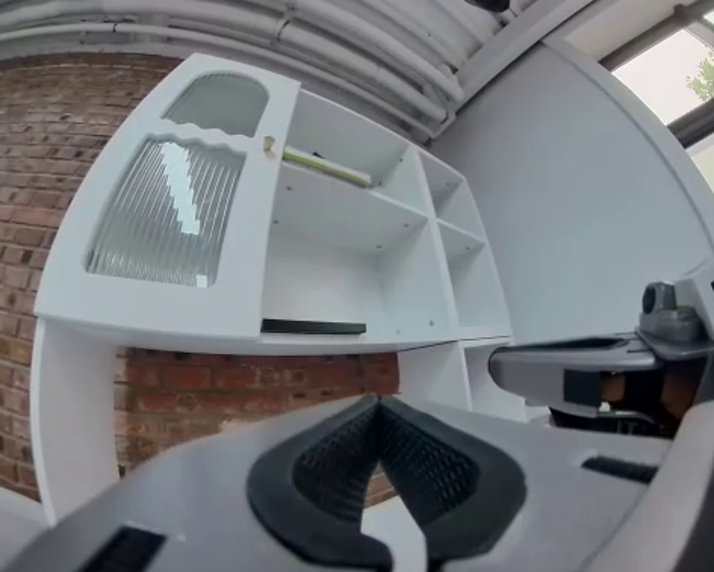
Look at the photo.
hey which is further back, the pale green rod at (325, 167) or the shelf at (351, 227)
the shelf

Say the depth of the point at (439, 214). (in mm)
approx. 906 mm

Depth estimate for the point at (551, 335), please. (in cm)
approx. 75.2 cm

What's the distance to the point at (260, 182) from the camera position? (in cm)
approx. 33.9 cm

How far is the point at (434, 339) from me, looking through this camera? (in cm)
approx. 46.0 cm

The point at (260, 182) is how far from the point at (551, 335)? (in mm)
approx. 1115 mm

